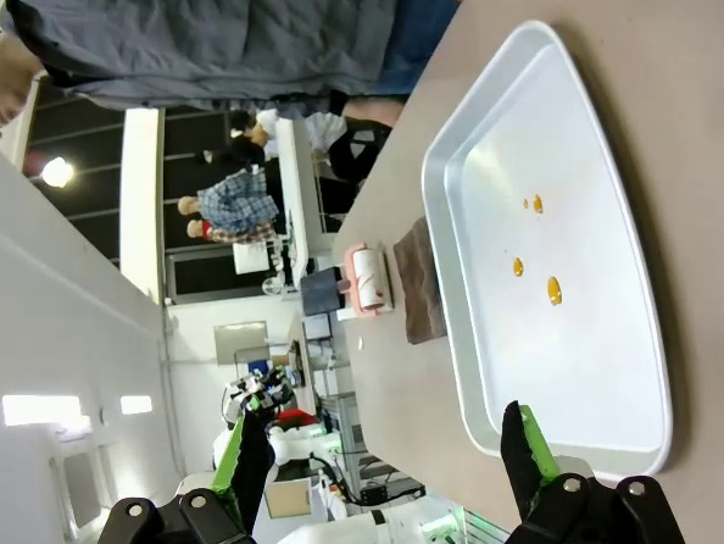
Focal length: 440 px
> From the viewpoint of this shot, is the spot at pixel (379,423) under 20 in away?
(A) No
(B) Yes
A
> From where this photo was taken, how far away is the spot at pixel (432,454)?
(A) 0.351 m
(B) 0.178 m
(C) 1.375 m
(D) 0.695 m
D
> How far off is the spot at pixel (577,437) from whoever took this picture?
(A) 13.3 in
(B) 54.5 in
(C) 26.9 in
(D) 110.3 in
A
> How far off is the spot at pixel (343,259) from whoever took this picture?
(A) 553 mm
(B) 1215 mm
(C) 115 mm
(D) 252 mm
B
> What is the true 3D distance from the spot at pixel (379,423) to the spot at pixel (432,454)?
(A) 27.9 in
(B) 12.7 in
B
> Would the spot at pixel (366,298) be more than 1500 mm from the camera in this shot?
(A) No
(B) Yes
A
